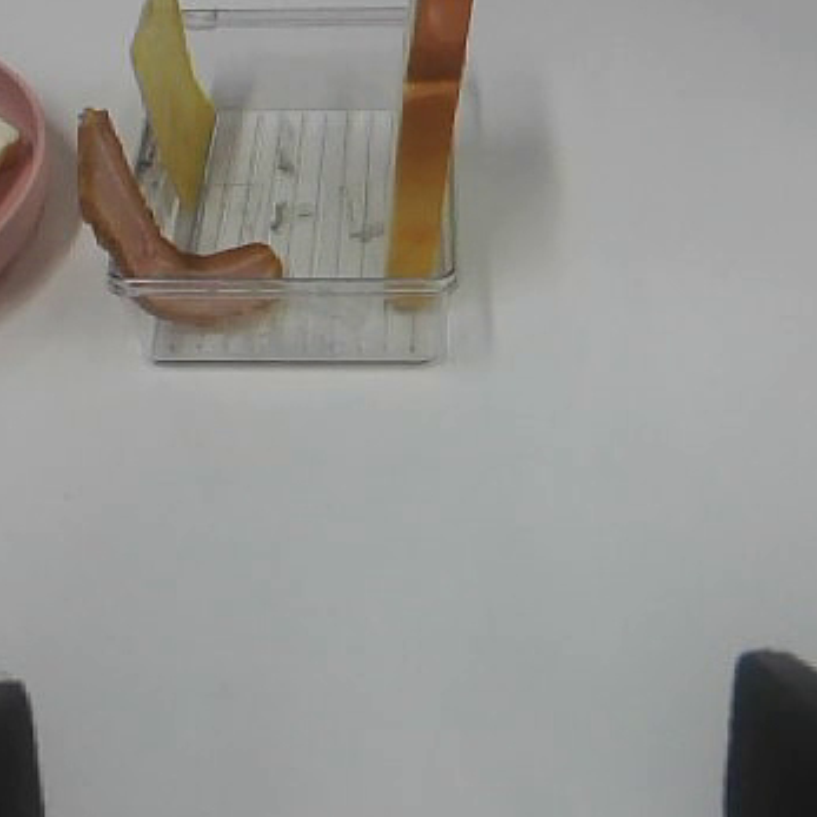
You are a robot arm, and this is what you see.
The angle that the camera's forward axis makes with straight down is 41 degrees.
